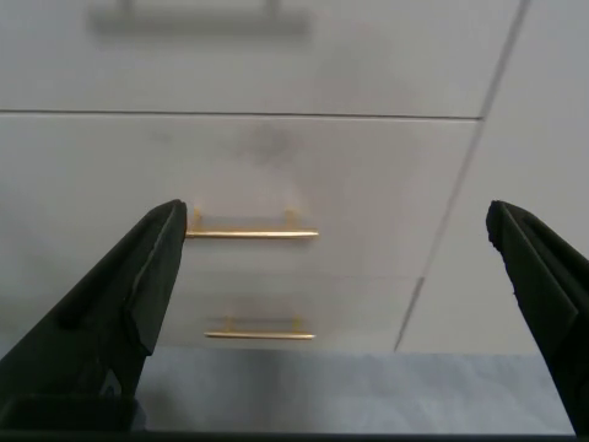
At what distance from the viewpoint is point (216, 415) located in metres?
0.720

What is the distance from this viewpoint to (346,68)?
0.297m

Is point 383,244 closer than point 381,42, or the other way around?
point 381,42

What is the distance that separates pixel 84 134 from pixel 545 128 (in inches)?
15.66

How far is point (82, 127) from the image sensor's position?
0.350 metres

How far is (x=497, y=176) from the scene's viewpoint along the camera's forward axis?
367 millimetres

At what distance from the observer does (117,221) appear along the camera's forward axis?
0.455 meters

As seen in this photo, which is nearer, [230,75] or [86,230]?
[230,75]

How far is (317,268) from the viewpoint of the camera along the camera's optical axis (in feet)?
1.594

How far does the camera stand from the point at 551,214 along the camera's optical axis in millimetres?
401

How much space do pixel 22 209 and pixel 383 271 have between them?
0.417m

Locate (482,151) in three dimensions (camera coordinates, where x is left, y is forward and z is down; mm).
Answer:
(-167, 347, -62)

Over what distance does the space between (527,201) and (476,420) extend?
0.474 metres

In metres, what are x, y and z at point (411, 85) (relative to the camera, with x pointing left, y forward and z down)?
(-0.091, 0.304, -0.105)

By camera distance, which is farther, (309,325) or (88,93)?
(309,325)

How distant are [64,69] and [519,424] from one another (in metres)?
0.817

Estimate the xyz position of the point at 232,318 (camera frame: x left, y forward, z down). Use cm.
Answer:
(9.2, 59.8, 14.4)

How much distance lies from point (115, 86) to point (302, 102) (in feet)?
0.484

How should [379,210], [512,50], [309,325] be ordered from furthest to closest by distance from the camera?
[309,325]
[379,210]
[512,50]

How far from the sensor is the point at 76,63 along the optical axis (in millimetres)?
304

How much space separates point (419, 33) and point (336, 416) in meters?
0.639

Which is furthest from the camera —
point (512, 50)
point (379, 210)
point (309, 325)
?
point (309, 325)

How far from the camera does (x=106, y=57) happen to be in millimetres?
299
